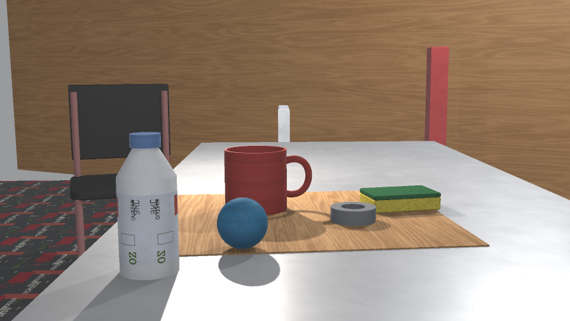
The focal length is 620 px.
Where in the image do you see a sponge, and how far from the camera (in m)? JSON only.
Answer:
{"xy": [401, 199], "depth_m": 0.864}

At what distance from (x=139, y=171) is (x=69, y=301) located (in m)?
0.131

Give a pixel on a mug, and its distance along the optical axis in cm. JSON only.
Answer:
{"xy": [262, 176], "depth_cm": 84.4}

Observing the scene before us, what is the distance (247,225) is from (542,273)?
0.300 meters

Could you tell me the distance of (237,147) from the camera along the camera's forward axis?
2.994 feet

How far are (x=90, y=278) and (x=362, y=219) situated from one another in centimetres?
34.7

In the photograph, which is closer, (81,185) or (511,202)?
(511,202)

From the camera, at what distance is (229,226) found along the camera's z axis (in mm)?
665

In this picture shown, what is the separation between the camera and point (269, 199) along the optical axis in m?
0.852

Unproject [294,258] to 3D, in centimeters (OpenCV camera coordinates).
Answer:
(1.1, 10.4, 66.1)

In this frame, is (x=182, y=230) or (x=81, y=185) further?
(x=81, y=185)

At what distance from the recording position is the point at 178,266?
2.032 feet

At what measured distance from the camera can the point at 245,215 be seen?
2.181 feet

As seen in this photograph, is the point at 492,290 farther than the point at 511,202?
No

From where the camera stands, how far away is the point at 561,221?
81.4 cm

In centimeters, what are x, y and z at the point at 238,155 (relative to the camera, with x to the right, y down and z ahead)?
(-6.4, -0.7, 84.4)

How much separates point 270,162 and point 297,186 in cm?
23.4

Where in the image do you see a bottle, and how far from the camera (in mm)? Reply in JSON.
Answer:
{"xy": [147, 211], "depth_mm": 585}

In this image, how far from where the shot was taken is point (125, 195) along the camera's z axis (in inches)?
23.07

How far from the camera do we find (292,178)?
1.163m
